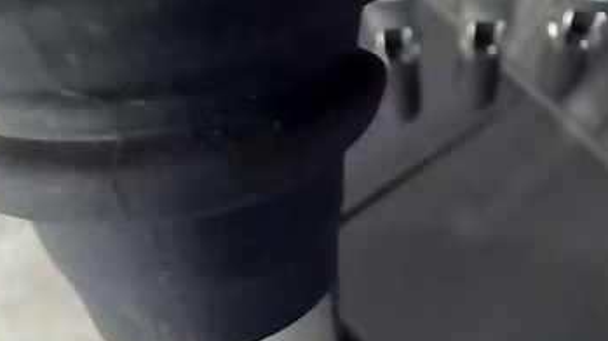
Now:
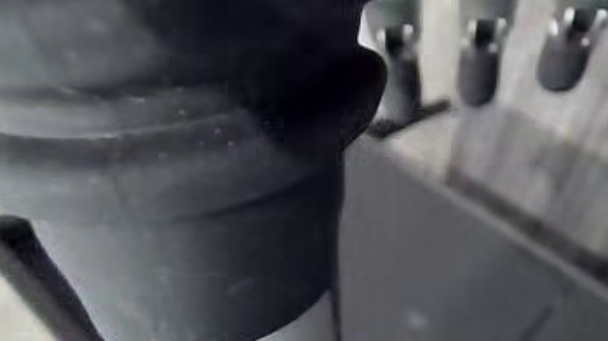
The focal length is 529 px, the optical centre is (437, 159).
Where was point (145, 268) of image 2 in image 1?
on the gripper
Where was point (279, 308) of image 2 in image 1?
on the gripper
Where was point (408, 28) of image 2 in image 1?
on the gripper
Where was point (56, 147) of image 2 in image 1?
on the gripper
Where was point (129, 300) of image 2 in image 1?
on the gripper
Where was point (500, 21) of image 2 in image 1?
on the gripper
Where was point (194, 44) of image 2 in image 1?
on the gripper
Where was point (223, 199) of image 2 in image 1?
on the gripper
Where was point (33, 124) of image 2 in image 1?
on the gripper
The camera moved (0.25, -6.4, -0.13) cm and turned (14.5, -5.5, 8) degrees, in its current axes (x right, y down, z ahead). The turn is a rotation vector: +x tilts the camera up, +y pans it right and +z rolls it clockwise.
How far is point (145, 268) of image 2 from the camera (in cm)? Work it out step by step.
Same point in image 1: it moves with the camera, so can't triangulate
Depth by eye ≈ 5.5 cm
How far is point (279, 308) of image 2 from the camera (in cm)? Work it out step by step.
Same point in image 1: it moves with the camera, so can't triangulate
Depth by eye ≈ 6.2 cm
